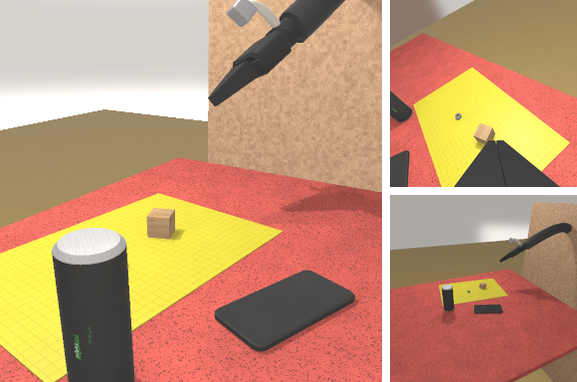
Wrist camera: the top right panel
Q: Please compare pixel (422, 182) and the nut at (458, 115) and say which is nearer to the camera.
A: pixel (422, 182)
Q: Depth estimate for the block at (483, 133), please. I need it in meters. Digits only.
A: 0.283
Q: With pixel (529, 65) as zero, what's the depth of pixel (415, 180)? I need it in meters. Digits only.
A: -1.390
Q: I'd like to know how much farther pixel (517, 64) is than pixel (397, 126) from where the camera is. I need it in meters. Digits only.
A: 1.353
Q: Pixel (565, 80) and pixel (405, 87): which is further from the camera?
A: pixel (565, 80)
